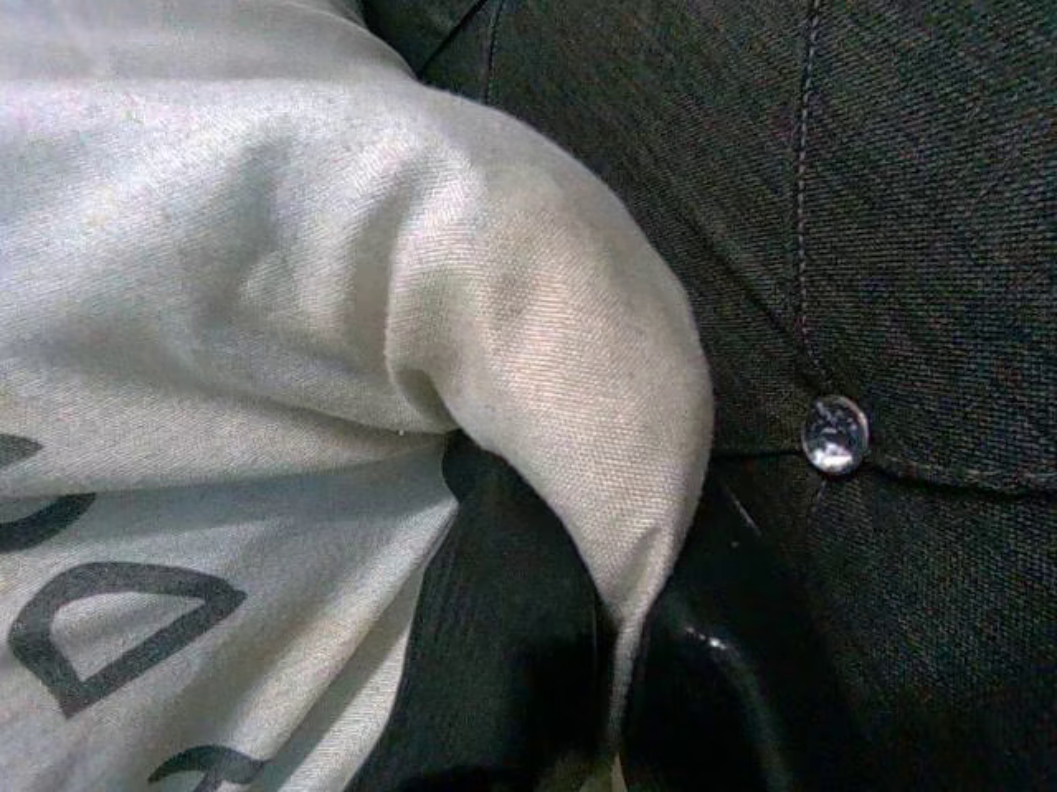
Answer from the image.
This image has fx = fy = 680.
Before the grasp: does the shiny button located at column 833, row 436 fit within a 1 inch grip aperture? True or false?
Answer: true
